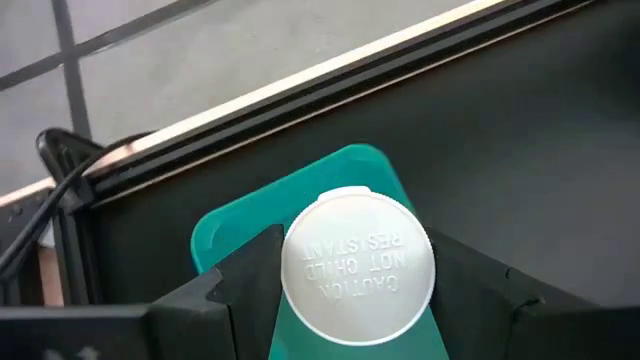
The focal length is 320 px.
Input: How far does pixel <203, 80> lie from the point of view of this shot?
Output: Approximately 1207 millimeters.
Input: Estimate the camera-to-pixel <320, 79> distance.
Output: Estimated at 258 millimeters.
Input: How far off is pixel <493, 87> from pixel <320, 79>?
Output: I'd say 139 millimeters.
